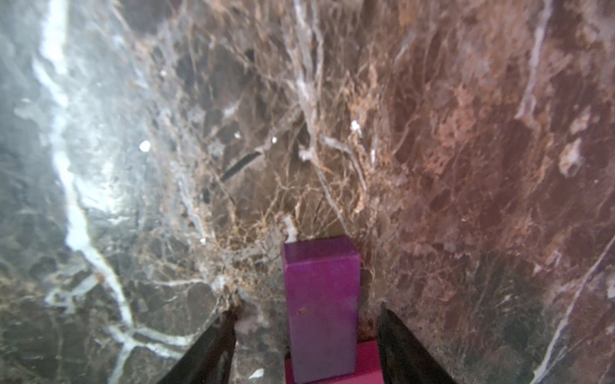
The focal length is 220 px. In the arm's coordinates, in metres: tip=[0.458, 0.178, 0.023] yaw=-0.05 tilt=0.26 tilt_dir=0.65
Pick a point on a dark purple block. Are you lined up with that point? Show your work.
Dark purple block: at (321, 308)
Going straight down, the gripper lands at: (306, 320)
Offset right in the picture ≈ 0.004 m
Offset up in the picture ≈ 0.013 m
Picture right, in the arm's axes = (cos(yaw), sin(yaw)) = (cos(-0.05), sin(-0.05)) = (0.999, -0.050)
Picture up, in the arm's axes = (-sin(yaw), cos(yaw)) = (0.050, 0.999)
Move = offset right × picture right + offset up × picture up = 0.004 × (0.999, -0.050) + 0.013 × (0.050, 0.999) = (0.005, 0.013) m
Target = tip + move = (0.458, 0.178) + (0.005, 0.013) = (0.463, 0.191) m
Distance to move = √(0.005² + 0.013²) = 0.014 m
Lined up (within 0.02 m)? 0.014 < 0.02, so yes
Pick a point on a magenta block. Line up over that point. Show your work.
Magenta block: at (365, 358)
Going straight down, the gripper lands at: (306, 320)
Offset right in the picture ≈ 0.029 m
Offset up in the picture ≈ -0.024 m
Picture right, in the arm's axes = (cos(yaw), sin(yaw)) = (cos(-0.05), sin(-0.05)) = (0.999, -0.050)
Picture up, in the arm's axes = (-sin(yaw), cos(yaw)) = (0.050, 0.999)
Move = offset right × picture right + offset up × picture up = 0.029 × (0.999, -0.050) + (-0.024) × (0.050, 0.999) = (0.028, -0.025) m
Target = tip + move = (0.458, 0.178) + (0.028, -0.025) = (0.486, 0.153) m
Distance to move = √(0.028² + (-0.025)²) = 0.038 m
Lined up before moving (within 0.02 m)? 0.038 ≥ 0.02, so no
